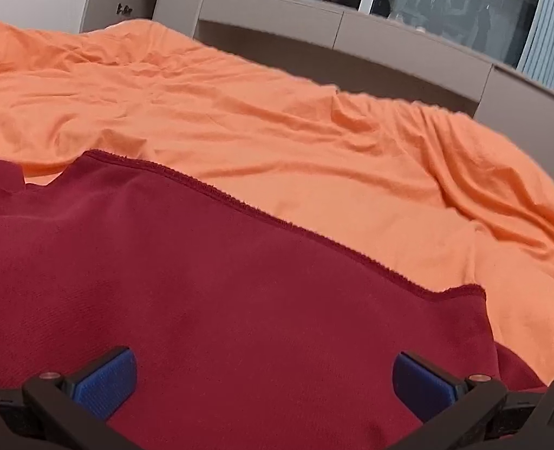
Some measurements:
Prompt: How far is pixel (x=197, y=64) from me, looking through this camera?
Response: Pixel (x=197, y=64) sits about 114.4 centimetres away.

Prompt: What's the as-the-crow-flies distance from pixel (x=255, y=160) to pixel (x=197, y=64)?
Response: I'd say 73.8 centimetres.

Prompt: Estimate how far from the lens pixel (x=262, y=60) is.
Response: The depth is 198.5 centimetres.

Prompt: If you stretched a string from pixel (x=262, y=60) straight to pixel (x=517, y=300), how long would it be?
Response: About 191.4 centimetres.

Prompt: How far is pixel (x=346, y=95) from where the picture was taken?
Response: I'd say 88.4 centimetres.

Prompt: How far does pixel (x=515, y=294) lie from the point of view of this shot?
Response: 35.4 centimetres.

